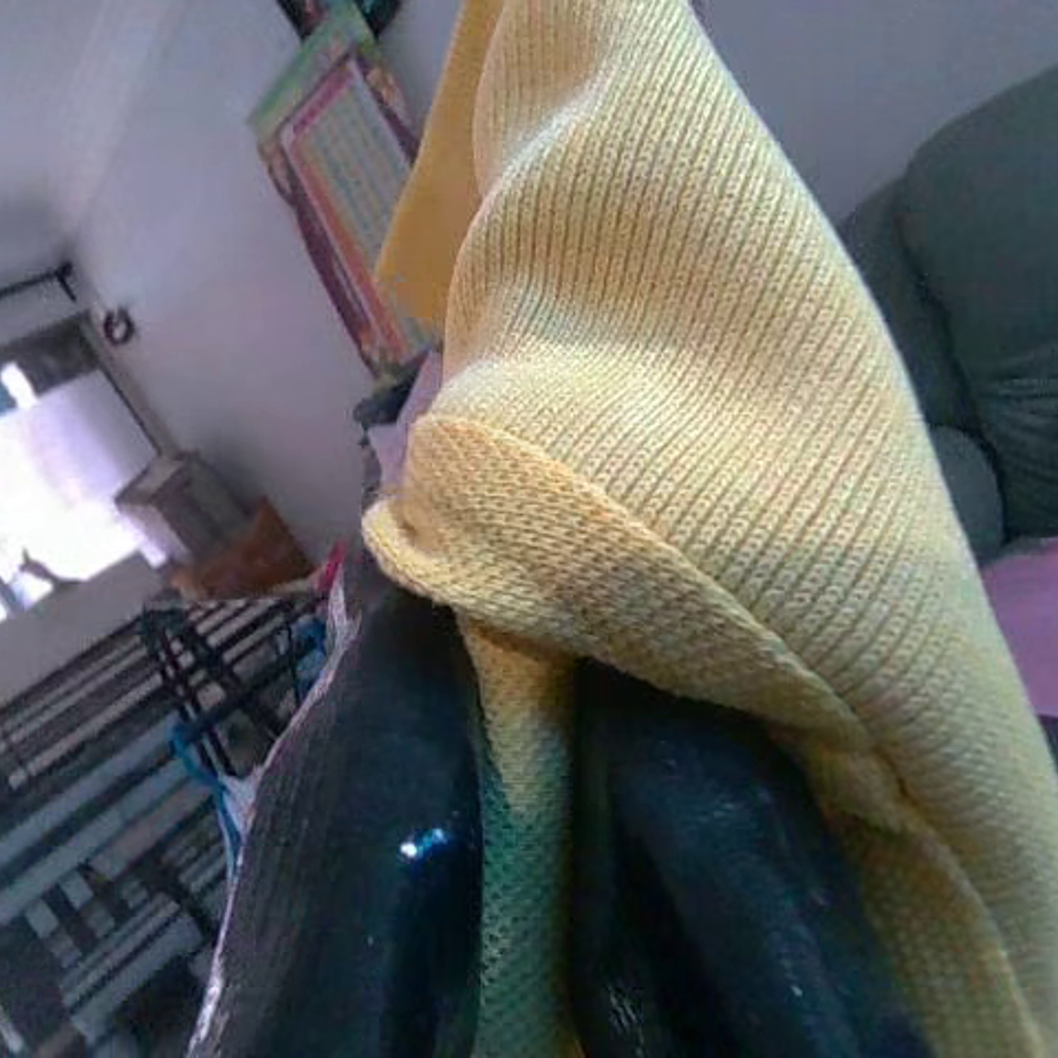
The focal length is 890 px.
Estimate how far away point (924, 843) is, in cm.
6.3
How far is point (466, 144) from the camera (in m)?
0.136
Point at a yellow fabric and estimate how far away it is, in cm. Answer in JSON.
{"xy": [668, 479], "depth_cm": 6.3}
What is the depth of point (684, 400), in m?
0.071
